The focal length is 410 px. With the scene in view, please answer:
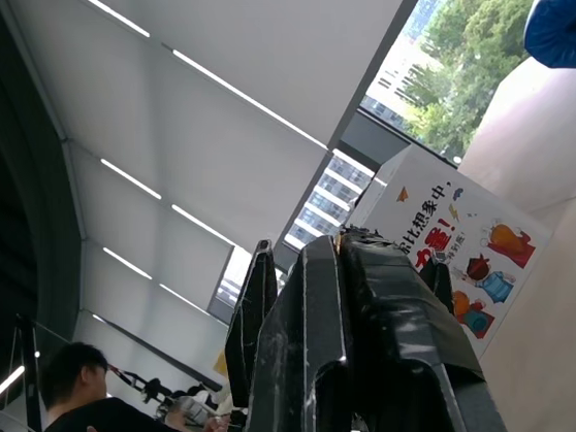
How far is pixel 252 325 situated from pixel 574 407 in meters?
0.23

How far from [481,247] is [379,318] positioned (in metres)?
0.32

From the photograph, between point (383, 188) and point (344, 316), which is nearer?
point (344, 316)

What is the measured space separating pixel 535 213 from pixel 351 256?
1.292 ft

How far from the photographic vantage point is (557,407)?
24.0cm

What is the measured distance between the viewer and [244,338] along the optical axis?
0.11 meters

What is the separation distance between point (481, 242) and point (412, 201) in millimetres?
70

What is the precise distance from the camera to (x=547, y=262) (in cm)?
33.2

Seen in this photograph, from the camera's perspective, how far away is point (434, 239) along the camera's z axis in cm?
34.0

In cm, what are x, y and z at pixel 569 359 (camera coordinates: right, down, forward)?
(17.9, 9.2, 25.3)

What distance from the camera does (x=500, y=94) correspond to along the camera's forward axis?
2.421 feet

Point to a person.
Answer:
(85, 401)

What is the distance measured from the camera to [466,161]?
0.70 meters

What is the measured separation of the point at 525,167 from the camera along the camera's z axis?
0.47m

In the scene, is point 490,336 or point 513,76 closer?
point 490,336

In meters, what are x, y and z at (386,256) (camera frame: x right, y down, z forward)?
(0.018, 0.007, 0.075)

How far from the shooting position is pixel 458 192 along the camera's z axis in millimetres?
340

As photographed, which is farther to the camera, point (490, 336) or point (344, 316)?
point (490, 336)
